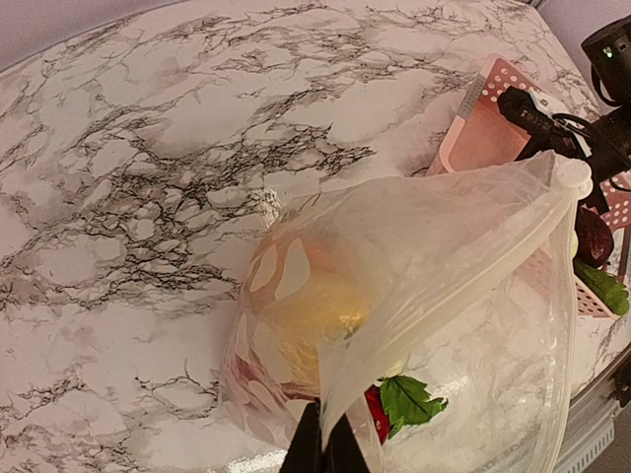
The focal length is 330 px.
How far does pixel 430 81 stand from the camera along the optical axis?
39.4 centimetres

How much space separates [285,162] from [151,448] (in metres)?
0.32

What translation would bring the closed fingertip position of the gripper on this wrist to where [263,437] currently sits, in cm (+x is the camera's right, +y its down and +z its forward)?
(-5.1, 11.4, 15.9)

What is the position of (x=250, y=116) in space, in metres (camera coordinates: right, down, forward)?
(-0.077, -0.138, 0.341)

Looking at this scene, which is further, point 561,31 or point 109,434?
point 561,31

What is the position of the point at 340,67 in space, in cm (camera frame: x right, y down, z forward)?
(2.4, -21.8, 37.5)

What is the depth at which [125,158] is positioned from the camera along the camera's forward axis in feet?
1.02

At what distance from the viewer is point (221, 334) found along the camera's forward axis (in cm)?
28.9

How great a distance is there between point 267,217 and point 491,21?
548 mm

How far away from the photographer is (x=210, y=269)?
30.0 cm

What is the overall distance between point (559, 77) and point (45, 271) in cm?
84.3

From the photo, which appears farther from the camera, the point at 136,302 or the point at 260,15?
the point at 260,15

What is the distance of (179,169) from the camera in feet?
1.04

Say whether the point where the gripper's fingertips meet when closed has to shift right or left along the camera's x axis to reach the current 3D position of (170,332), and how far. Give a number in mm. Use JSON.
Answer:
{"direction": "left", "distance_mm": 142}

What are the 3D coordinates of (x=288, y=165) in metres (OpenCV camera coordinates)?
(-0.034, -0.080, 0.335)

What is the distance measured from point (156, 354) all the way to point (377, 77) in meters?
0.40

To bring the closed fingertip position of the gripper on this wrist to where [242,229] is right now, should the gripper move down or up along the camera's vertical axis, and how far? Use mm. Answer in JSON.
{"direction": "up", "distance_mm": 67}

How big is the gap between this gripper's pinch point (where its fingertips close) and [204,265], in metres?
0.24

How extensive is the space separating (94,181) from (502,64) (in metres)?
0.49

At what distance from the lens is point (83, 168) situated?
0.30 m

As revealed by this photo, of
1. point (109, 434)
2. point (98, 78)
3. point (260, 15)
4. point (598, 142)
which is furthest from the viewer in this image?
point (260, 15)

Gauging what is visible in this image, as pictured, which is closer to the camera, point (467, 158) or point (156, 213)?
point (156, 213)

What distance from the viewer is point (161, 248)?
0.974ft

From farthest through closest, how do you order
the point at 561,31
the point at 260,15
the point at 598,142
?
1. the point at 561,31
2. the point at 260,15
3. the point at 598,142

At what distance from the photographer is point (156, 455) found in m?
0.25

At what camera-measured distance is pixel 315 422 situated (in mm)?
79

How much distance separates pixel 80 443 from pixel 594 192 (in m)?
0.56
